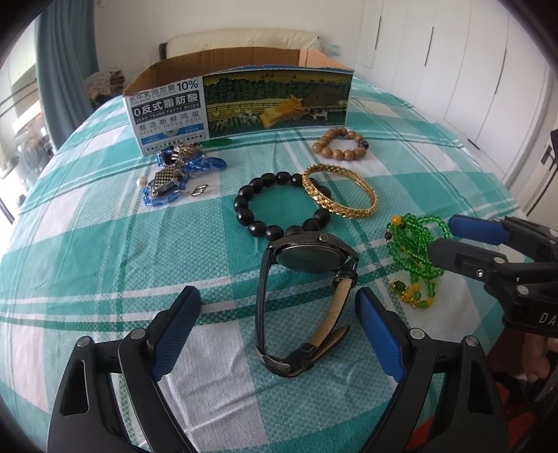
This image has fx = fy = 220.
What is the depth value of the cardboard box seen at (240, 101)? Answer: About 8.0 inches.
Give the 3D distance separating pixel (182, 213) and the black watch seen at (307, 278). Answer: About 4.1 inches.
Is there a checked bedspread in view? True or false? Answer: True.
